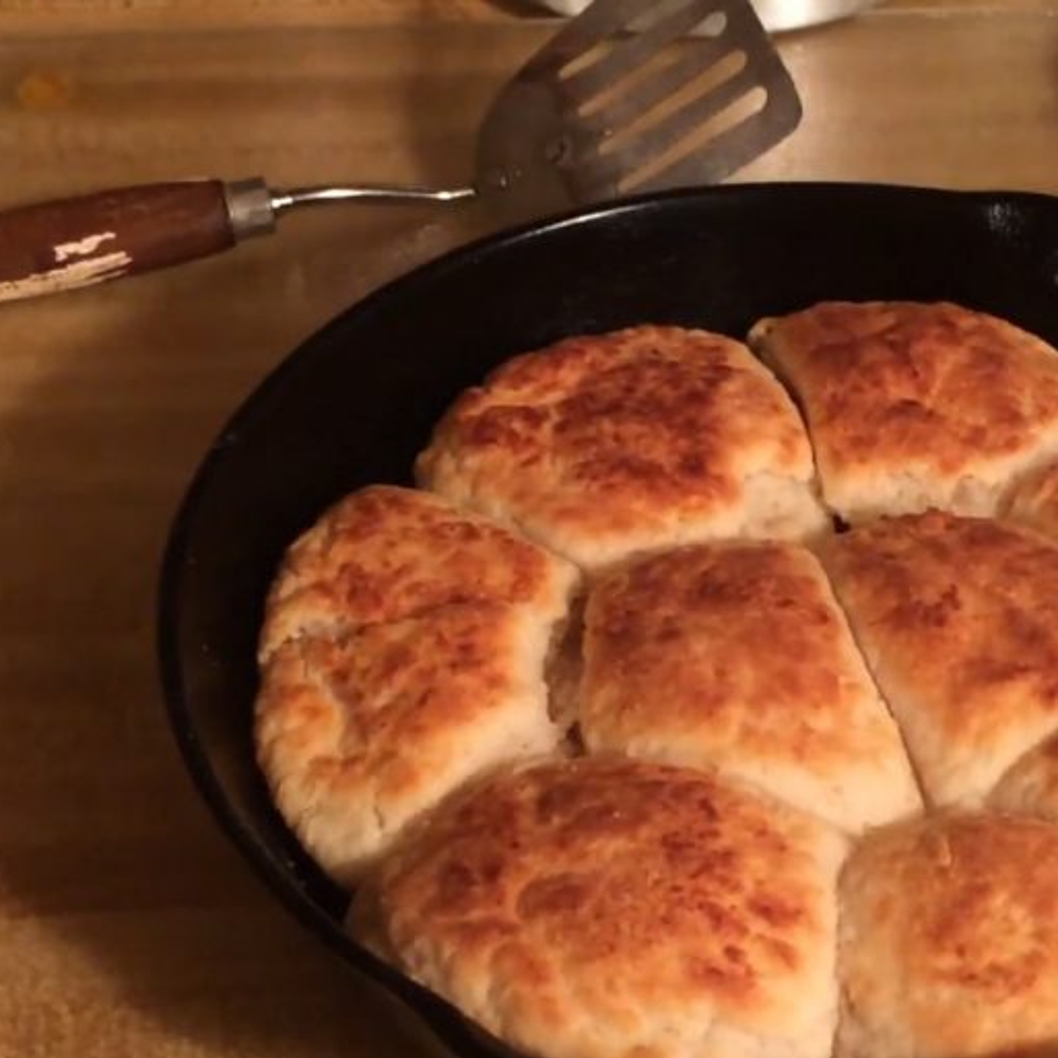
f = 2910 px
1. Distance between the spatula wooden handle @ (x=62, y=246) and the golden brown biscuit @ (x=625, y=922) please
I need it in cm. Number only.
27.2
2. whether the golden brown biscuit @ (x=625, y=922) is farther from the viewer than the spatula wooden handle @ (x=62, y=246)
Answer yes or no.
No
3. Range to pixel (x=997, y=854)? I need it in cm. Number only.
58.3
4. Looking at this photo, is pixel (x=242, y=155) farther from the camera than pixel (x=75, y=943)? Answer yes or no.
Yes
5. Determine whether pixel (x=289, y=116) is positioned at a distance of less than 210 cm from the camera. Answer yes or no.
Yes
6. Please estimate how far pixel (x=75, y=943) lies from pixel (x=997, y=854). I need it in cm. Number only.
21.2
